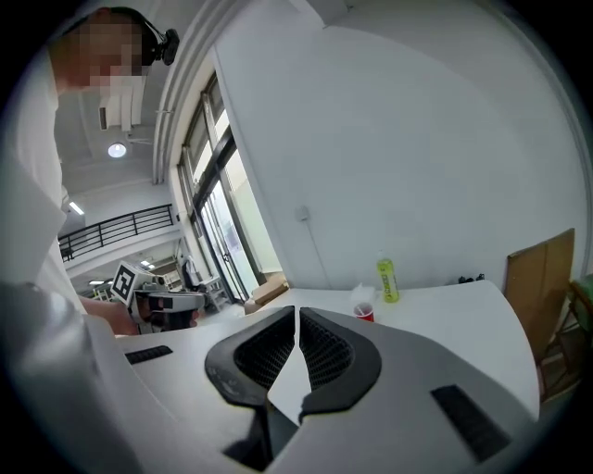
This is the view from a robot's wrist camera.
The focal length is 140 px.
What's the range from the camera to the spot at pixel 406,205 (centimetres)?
approximately 53.1 centimetres

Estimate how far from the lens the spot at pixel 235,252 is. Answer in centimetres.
approximately 222.5 centimetres

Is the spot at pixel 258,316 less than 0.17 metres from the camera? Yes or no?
yes

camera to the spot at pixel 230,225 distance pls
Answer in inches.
approximately 82.6 inches

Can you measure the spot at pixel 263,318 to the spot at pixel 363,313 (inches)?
approximately 19.0 inches

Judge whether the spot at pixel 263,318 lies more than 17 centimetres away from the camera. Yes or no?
no

